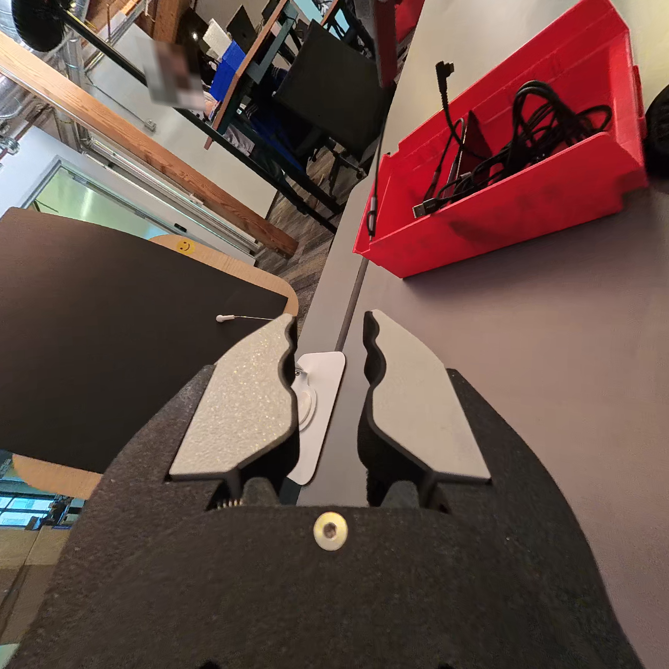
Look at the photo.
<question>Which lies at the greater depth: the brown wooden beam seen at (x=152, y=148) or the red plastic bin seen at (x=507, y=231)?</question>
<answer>the brown wooden beam</answer>
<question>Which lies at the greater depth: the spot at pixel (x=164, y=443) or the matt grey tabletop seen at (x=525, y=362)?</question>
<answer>the matt grey tabletop seen at (x=525, y=362)</answer>
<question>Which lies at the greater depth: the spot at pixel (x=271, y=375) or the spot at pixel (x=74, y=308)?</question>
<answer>the spot at pixel (x=74, y=308)</answer>
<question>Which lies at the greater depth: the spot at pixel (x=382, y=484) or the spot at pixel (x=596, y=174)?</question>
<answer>the spot at pixel (x=382, y=484)</answer>
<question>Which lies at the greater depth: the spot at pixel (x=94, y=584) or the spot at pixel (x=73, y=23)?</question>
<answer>the spot at pixel (x=73, y=23)</answer>
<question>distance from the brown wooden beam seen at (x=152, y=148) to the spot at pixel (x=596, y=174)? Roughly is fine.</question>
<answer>~319 centimeters</answer>
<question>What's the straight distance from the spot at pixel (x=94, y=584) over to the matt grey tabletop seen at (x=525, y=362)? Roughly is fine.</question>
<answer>~33 centimeters</answer>
